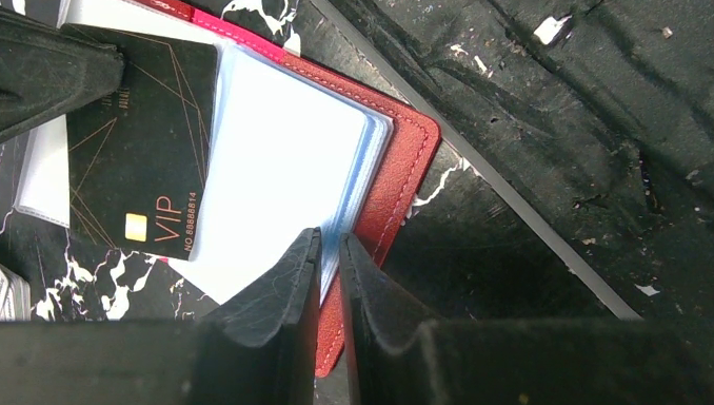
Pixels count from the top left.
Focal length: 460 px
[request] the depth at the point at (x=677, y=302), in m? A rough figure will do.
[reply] Roughly 0.13 m.
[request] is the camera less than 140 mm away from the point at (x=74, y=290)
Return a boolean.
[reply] false
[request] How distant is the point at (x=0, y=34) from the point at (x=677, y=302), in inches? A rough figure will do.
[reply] Just about 9 in.
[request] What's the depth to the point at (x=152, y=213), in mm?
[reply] About 177 mm from the camera.
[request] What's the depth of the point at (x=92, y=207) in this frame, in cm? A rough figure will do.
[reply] Around 18 cm.
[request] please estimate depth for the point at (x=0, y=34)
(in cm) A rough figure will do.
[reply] 13 cm or so.
